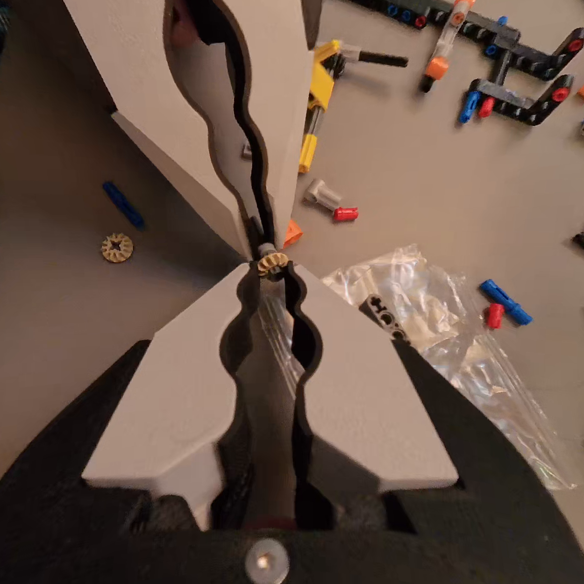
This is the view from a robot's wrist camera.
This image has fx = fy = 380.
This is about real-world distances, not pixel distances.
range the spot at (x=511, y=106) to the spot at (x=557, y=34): 70 millimeters
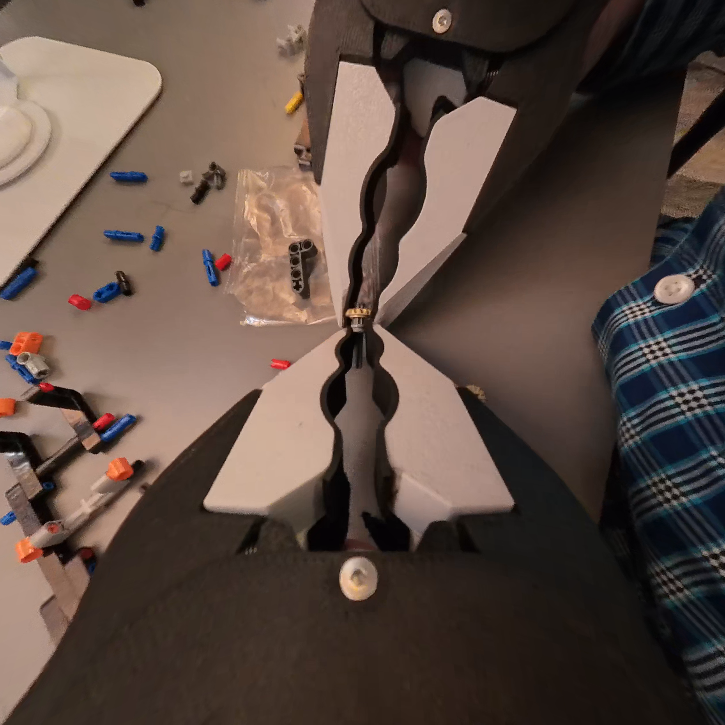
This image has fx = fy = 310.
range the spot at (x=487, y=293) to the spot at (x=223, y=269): 156 millimeters
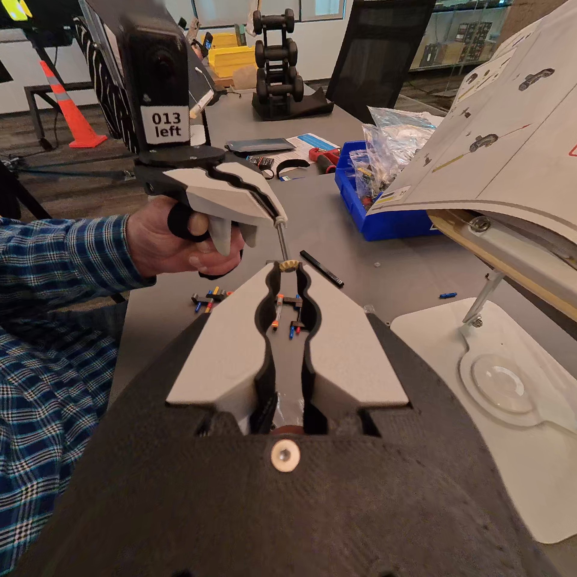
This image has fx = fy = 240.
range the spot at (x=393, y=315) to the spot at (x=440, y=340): 63 millimeters
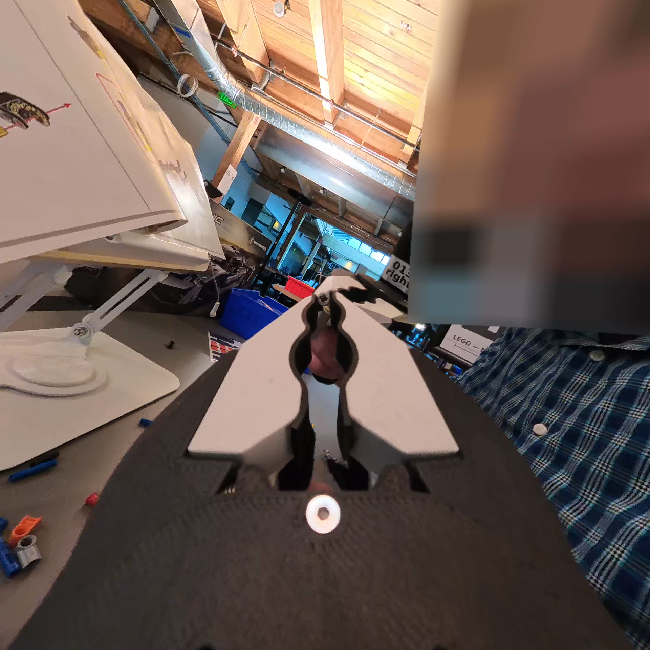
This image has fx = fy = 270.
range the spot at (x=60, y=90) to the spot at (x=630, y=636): 423 millimeters
